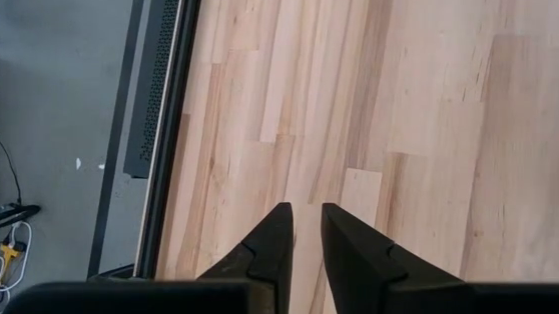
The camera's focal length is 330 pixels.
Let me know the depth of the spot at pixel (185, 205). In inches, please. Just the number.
18.3

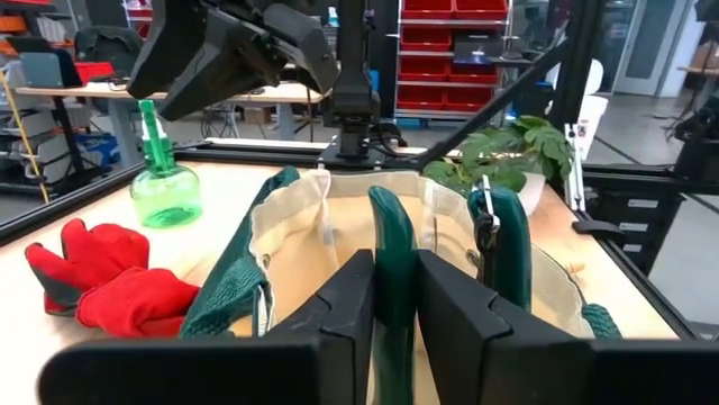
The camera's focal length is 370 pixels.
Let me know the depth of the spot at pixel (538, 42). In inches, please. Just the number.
167.3

